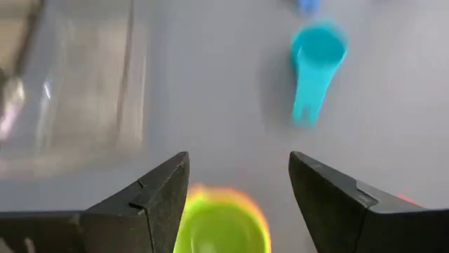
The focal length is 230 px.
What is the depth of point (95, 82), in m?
0.308
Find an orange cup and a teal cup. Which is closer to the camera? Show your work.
Orange cup: at (221, 224), depth ≈ 21.1 cm
Teal cup: at (316, 63), depth ≈ 27.8 cm
Compare the depths: 21.1 < 27.8
Closer: orange cup
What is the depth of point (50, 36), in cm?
33.9
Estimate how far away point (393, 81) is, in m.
0.295
